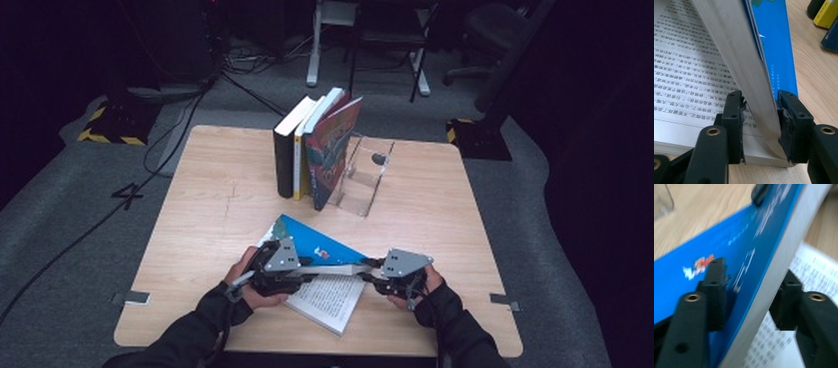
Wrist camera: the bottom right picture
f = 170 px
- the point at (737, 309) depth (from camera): 8.5 centimetres
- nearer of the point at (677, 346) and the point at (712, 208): The point at (677, 346)
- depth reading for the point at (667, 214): 26.6 centimetres
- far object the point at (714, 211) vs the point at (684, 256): The point at (714, 211)
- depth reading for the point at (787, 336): 15.8 centimetres
